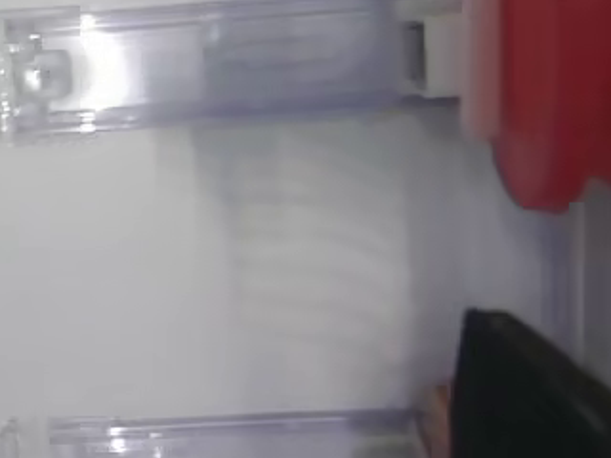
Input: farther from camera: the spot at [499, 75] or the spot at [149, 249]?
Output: When the spot at [499, 75] and the spot at [149, 249] are compared by camera distance, the farther is the spot at [149, 249].
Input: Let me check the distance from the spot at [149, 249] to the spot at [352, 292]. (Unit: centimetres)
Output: The actual distance between the spot at [149, 249] and the spot at [352, 292] is close to 6.2 centimeters.
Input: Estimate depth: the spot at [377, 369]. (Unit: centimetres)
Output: Seen from the camera, the spot at [377, 369] lies at a depth of 29.4 centimeters.
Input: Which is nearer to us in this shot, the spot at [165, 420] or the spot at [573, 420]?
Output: In this photo, of the spot at [165, 420] and the spot at [573, 420], the one closer to the camera is the spot at [573, 420].
